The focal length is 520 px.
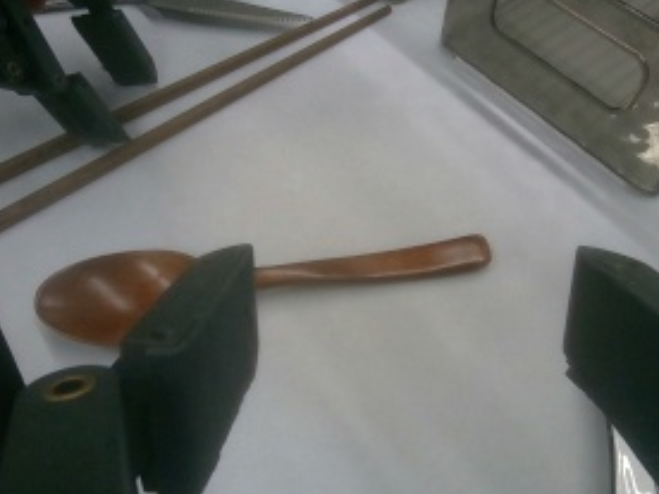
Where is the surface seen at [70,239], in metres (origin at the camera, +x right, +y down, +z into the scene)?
(-0.115, -0.003, 0.240)

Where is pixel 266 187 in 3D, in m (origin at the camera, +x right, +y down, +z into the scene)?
(-0.030, -0.029, 0.252)

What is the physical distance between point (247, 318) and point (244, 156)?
18.2 cm

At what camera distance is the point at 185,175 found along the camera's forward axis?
0.26 meters

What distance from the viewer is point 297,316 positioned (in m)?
0.22

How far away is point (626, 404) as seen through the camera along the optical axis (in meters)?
0.08

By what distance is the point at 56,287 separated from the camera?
202 mm

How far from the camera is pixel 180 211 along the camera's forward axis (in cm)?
24.6

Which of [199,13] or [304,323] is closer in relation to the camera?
[304,323]

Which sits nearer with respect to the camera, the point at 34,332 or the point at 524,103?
the point at 34,332

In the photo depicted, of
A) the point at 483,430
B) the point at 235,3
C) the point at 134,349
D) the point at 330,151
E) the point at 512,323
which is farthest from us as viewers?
the point at 235,3

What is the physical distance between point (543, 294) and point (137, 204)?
18.9cm

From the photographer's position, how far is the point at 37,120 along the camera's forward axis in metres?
0.28

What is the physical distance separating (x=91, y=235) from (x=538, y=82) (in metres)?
0.23

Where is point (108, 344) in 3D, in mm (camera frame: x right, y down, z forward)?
(-83, 37, 202)

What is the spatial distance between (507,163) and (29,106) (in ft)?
0.82

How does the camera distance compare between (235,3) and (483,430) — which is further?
(235,3)

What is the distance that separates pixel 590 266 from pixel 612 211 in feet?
0.59

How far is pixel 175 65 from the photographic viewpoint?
0.30m

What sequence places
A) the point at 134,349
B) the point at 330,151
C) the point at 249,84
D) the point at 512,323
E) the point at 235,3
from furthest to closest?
the point at 235,3, the point at 249,84, the point at 330,151, the point at 512,323, the point at 134,349

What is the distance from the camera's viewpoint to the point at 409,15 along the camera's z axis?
0.32m

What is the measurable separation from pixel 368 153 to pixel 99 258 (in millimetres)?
132

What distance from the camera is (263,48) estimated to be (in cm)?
30.1
